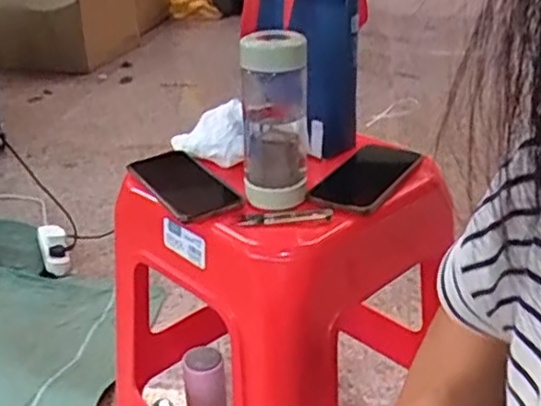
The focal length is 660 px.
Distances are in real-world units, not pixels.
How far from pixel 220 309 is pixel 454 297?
0.369 m

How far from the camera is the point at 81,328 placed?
1.294 metres

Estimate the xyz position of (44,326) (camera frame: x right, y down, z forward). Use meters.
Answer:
(-0.441, 0.241, 1.275)

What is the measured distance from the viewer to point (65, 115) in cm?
241.5

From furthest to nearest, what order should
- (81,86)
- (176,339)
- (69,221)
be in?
(81,86)
(69,221)
(176,339)

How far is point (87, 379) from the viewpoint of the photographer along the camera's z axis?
1142 mm

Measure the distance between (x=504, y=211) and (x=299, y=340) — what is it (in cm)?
39.8

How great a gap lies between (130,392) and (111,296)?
1.807ft

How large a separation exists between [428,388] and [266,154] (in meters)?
0.376

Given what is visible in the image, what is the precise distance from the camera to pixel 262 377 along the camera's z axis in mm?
702

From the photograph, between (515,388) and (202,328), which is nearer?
(515,388)

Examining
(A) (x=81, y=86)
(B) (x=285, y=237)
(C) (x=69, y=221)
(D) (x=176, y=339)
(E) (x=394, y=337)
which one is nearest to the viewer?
(B) (x=285, y=237)

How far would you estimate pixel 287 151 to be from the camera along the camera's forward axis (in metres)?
0.690

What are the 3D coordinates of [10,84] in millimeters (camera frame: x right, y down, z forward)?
(-1072, -489, 2682)

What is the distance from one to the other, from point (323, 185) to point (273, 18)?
21.9 cm

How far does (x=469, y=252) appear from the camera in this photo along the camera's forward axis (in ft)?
1.141

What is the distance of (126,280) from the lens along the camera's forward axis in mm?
818

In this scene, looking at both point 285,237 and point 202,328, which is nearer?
point 285,237

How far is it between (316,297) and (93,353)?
0.695 metres

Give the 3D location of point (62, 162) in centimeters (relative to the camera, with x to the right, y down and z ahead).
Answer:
(-66.1, -12.7, 207.1)

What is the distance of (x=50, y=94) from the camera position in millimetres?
2598

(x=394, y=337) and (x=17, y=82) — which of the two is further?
(x=17, y=82)

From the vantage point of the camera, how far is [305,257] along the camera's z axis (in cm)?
65.2
